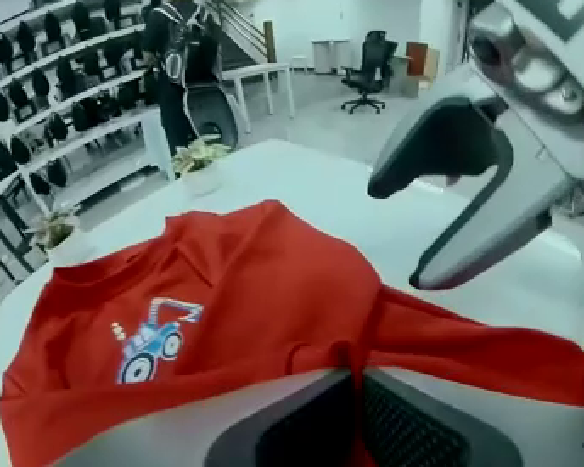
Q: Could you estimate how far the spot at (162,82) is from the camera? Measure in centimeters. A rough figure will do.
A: That's 141 cm.
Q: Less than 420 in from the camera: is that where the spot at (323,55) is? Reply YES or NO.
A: YES
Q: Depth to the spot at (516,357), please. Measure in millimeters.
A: It's 123 mm away.
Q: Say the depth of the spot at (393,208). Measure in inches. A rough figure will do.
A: Somewhere near 12 in.
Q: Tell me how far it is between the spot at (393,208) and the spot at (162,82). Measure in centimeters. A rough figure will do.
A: Somewhere around 169 cm.
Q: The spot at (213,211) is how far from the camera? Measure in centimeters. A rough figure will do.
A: 37 cm.
